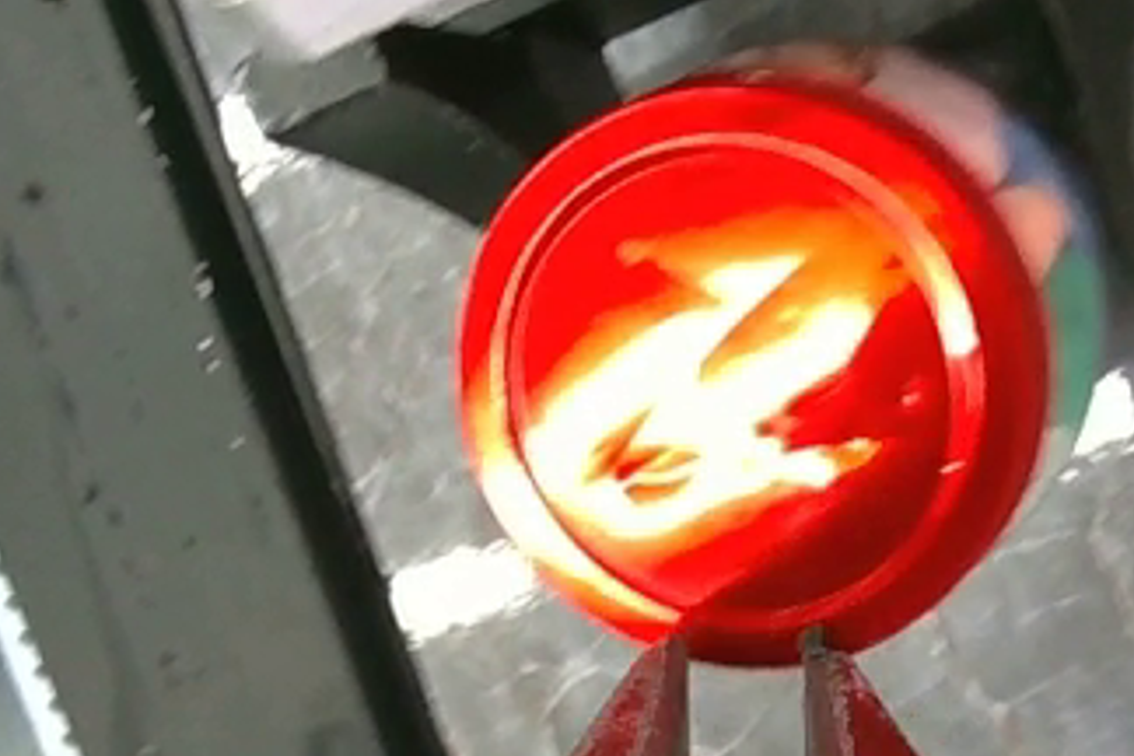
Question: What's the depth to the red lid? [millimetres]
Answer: The depth of the red lid is 139 millimetres.

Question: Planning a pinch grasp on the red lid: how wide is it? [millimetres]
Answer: The width across the red lid works out to 60 millimetres.

